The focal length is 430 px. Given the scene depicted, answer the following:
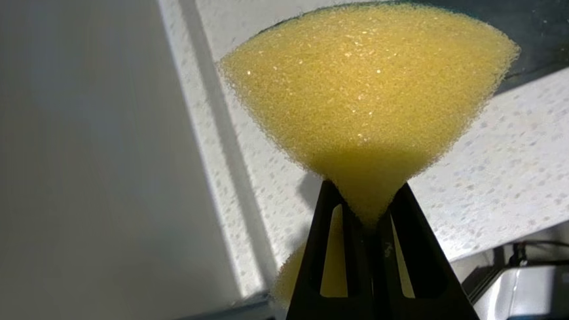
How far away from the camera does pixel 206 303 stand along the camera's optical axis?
226mm

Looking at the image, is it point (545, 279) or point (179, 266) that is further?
point (545, 279)

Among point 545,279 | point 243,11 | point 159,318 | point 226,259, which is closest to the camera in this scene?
point 159,318

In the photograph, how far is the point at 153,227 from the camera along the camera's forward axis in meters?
0.21

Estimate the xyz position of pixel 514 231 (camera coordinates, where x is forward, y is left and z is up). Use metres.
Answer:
(0.272, -0.157, -0.049)

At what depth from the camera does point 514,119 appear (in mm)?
290

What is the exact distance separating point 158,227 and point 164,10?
0.607ft

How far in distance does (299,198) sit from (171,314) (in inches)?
5.58

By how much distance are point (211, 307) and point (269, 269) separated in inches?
2.59

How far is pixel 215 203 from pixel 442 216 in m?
0.16

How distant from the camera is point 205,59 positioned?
34.1 cm

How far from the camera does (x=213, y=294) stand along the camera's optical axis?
236 mm

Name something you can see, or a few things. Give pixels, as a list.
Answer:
- yellow sponge (367, 88)

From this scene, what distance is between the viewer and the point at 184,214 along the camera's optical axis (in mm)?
243

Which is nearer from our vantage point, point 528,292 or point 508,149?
point 508,149

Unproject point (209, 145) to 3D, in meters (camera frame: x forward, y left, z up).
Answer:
(0.295, 0.049, 0.009)

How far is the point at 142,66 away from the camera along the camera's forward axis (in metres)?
0.27

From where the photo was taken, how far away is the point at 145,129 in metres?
0.24
